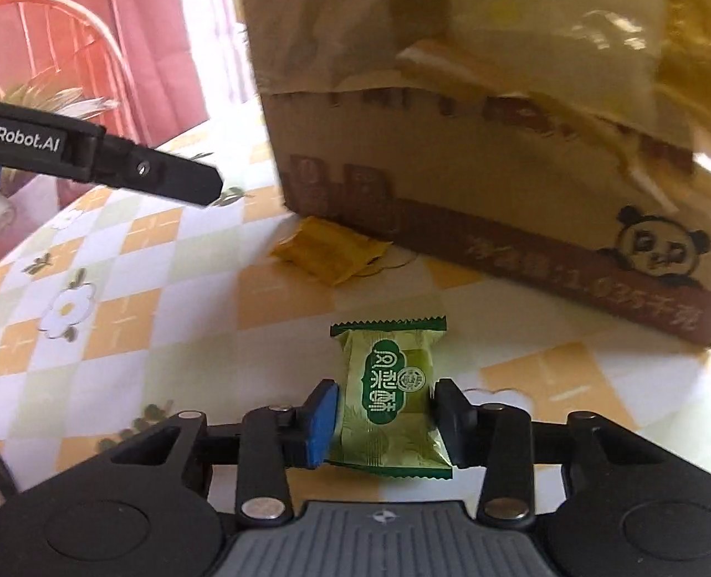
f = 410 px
Input: The green snack packet at x=390, y=393 is how far from the camera (centimetres)?
Output: Its depth is about 13.5cm.
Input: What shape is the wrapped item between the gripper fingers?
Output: It is roughly rectangular, with flat crimped ends.
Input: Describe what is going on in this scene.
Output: A black gripper has its two fingers on either side of a small wrapped snack on a table. Another small wrapped item lies farther back, next to a large brown package. A black arm reaches in from the left, and there is a chair and some pink fabric in the background.
Input: Who's closer to the camera, the spot at pixel x=172, y=357 or the spot at pixel x=505, y=76?
Output: The spot at pixel x=505, y=76 is in front.
Input: How far is the spot at pixel x=470, y=89 located from the green snack packet at x=390, y=393 (centimetres)?
Output: Somewhere around 12.4cm.
Input: How far does the camera sit from the spot at pixel x=521, y=435 (centimetres)?
Output: 7.7cm or so.
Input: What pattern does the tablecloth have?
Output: It has a checked pattern decorated with flowers and leaves.
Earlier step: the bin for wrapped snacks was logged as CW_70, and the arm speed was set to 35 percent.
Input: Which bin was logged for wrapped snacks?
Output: Bin CW_70
